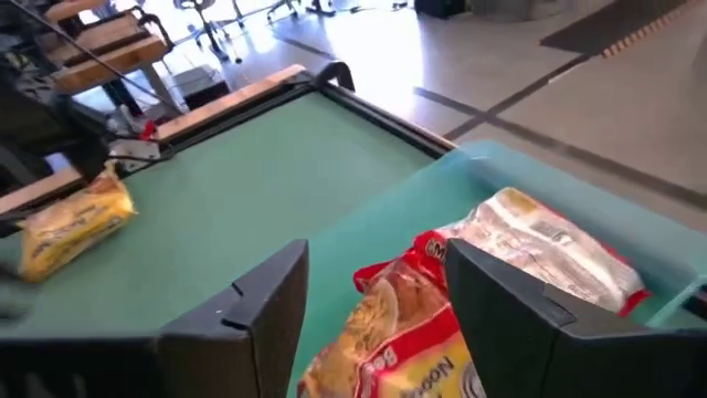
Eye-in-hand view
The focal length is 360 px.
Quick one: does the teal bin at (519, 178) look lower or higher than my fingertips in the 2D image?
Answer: higher
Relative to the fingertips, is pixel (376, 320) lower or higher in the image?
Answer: lower
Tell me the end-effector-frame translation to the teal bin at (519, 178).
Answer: right: 5.6 in, down: 1.7 in, forward: 8.7 in
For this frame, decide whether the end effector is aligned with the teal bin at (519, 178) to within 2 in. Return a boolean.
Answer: false
